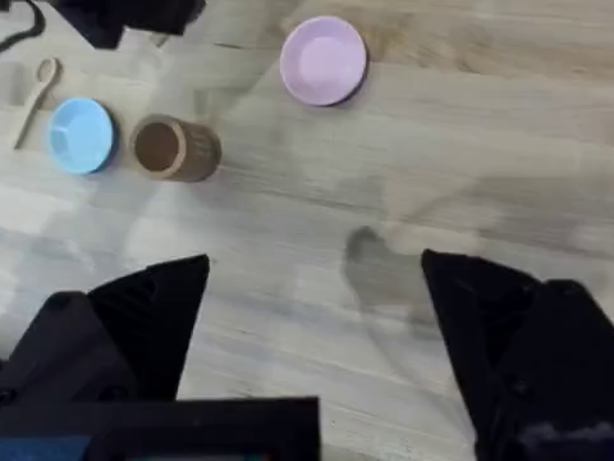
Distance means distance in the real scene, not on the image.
Distance, the spot at pixel (3,68) to the spot at pixel (392,78)? -> about 16.8in
How far is the spot at pixel (170,206) to the spot at pixel (260,259)? -> about 4.3in
What is the direct line distance between the spot at pixel (259,383) and the spot at pixel (69,204)? -> about 10.9in
Would the spot at pixel (380,427) be farther from the viewpoint than the spot at pixel (69,204)? -> no
What depth does the camera see the spot at pixel (3,68) at? -> about 20.4in
please estimate depth for the spot at pixel (259,383) -> about 18.1in
What's the z-distance of the spot at pixel (392,78) from the camera? -> about 16.3in
I need to know: is the spot at pixel (260,259) over 40in from the camera? -> no
